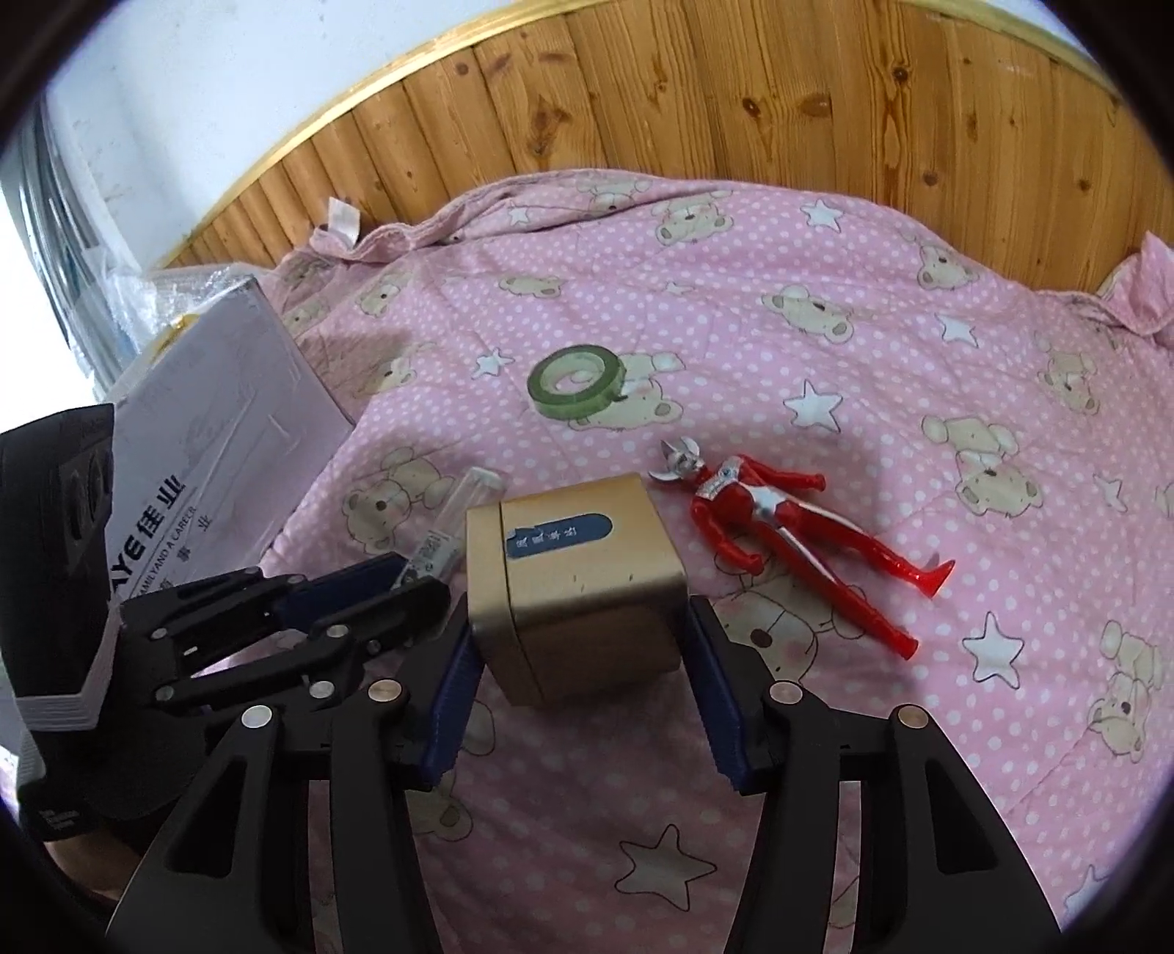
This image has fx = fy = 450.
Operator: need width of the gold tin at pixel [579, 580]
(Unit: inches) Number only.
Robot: 1.9
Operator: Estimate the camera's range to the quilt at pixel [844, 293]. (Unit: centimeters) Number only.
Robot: 21.7
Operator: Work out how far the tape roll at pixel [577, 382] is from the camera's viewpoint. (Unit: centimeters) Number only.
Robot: 22.1
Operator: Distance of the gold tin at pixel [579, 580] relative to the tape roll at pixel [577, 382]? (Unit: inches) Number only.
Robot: 5.7
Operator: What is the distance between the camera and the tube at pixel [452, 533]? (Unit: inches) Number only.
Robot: 7.4
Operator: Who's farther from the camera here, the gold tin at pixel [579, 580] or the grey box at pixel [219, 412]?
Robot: grey box
